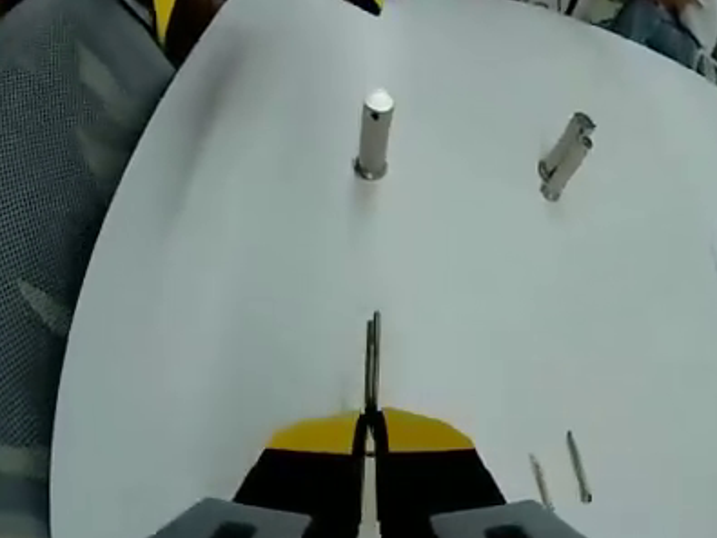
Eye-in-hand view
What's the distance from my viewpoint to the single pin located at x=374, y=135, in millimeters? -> about 235mm
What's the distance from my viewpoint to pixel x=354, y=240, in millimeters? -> about 249mm
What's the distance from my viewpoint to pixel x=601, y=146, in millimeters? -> about 322mm
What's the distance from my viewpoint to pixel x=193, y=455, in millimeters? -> about 182mm
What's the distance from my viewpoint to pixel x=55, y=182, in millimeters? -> about 223mm
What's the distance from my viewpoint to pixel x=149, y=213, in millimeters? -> about 247mm
